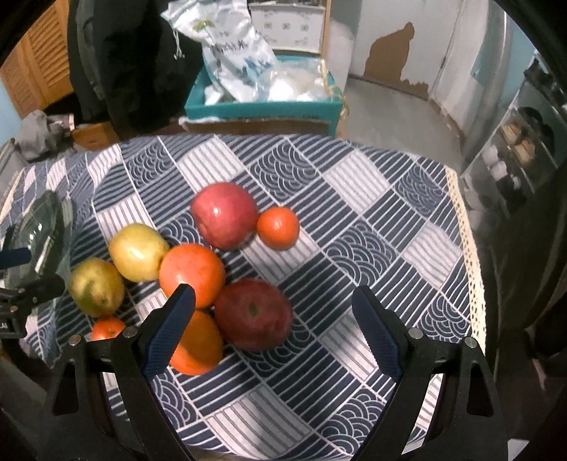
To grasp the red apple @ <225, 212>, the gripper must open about 6.7 cm.
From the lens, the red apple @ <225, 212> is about 19.9 cm away.
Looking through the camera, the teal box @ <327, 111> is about 42.1 cm away.
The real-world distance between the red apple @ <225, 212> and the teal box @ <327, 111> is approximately 36.8 cm.
